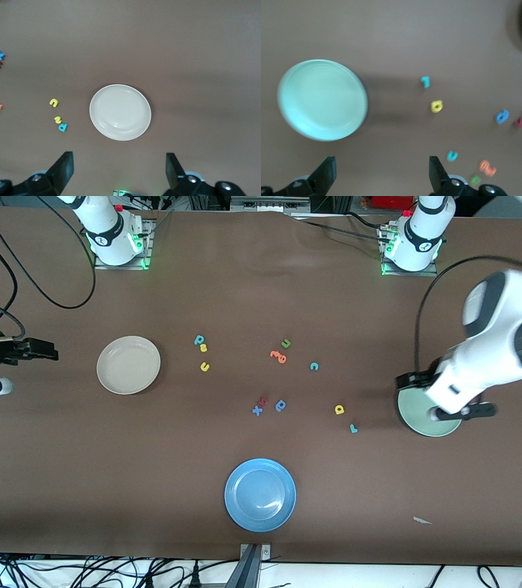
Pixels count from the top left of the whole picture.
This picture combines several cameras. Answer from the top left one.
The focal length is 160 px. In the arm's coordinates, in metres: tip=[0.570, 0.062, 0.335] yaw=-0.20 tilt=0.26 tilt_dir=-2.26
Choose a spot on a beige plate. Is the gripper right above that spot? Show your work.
Beige plate: pixel (120, 112)
Spot straight below the gripper: (140, 80)
Gap right in the picture ≈ -0.065 m
Gap up in the picture ≈ -0.107 m
Picture right, in the arm's axes = (cos(yaw), sin(yaw)) = (cos(-0.20), sin(-0.20)) = (0.980, -0.199)
Picture up, in the arm's axes = (-sin(yaw), cos(yaw)) = (0.199, 0.980)
Move = gap right × picture right + gap up × picture up = -0.065 × (0.980, -0.199) + (-0.107) × (0.199, 0.980) = (-0.085, -0.092) m
Goal = tip + move = (0.570, 0.062) + (-0.085, -0.092) = (0.485, -0.030) m
Length of the move = √((-0.085)² + (-0.092)²) = 0.125 m
Lined up (within 0.02 m)? 0.125 ≥ 0.02, so no
